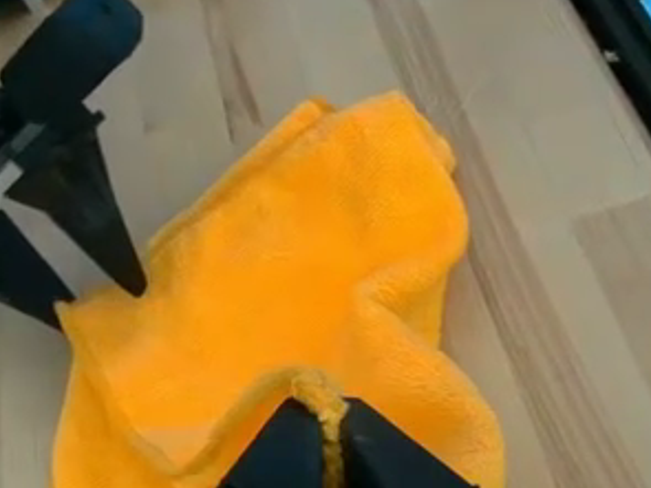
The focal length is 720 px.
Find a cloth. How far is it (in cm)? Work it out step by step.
Position in the image: (307, 255)
Edge pixels: (74, 362), (445, 292)
Apparent span = √((445 − 74)² + (362 − 292)²) = 378 px
True span ≈ 16.5 cm
Distance from the camera = focal length × true span / apparent span = 720 × 16.5 / 378 = 31.4 cm
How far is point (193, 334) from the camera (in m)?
0.318
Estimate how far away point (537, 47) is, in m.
0.365
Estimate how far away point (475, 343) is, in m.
0.305
